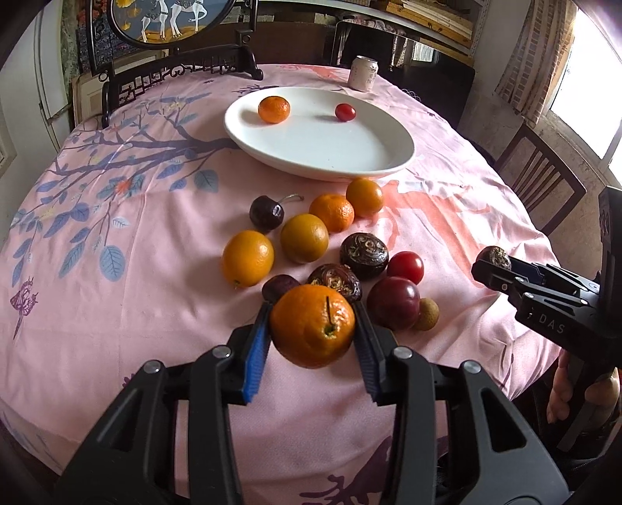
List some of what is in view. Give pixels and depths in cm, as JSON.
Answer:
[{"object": "cherry tomato", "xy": [345, 112], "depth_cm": 32.7}, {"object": "drink can", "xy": [362, 73], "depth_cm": 45.8}, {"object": "white plate", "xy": [350, 155], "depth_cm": 28.3}, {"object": "pink tablecloth", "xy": [116, 330], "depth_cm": 12.8}, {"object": "big orange mandarin", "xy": [313, 325], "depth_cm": 9.5}, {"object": "small mandarin", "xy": [274, 109], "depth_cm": 28.7}]

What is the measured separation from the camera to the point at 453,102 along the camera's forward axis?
1162 mm

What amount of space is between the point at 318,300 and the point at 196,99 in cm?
45.0

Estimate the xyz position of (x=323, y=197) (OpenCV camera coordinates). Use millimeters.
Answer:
(11, -42, 201)

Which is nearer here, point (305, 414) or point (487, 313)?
point (305, 414)

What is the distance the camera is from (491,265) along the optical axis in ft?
0.505

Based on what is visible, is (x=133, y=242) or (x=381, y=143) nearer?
(x=133, y=242)

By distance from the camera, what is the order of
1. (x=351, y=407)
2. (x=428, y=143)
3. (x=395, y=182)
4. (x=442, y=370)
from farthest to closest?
(x=428, y=143)
(x=395, y=182)
(x=351, y=407)
(x=442, y=370)

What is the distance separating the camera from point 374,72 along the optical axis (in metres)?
0.457

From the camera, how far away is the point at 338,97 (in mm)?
358

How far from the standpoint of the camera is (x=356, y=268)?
17.9 centimetres

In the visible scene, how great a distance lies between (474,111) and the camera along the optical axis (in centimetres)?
115.7

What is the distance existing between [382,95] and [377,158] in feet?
1.173

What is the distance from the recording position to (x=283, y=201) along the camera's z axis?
22.6 cm

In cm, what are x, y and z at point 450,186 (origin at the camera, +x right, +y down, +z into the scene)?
(19.9, -8.5, 29.2)

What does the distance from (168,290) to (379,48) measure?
9.923 ft

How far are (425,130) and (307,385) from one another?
18.69 inches

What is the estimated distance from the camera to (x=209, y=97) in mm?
357
